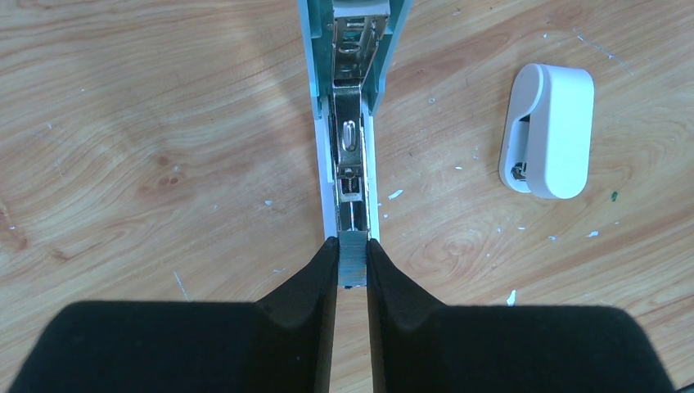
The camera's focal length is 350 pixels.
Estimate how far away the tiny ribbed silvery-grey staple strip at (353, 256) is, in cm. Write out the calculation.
True size ≈ 2.5 cm
Endpoints: (353, 231), (353, 286)
Size in the image = 286 − 231 = 55 px
Distance from the camera = focal length × true size / size in the image = 350 × 2.5 / 55 = 15.9 cm
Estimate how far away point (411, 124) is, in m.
0.191
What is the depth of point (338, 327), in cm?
21.3
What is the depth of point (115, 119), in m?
0.178
